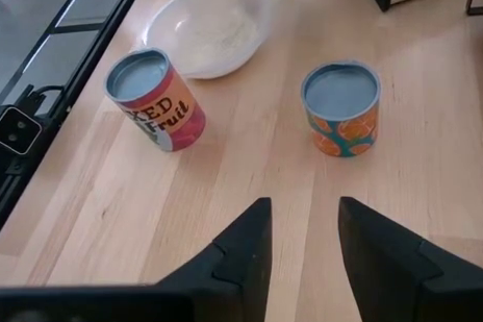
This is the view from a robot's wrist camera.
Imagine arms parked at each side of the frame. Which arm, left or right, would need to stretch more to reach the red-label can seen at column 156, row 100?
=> Right.
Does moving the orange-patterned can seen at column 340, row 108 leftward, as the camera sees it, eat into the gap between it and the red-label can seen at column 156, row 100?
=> Yes.
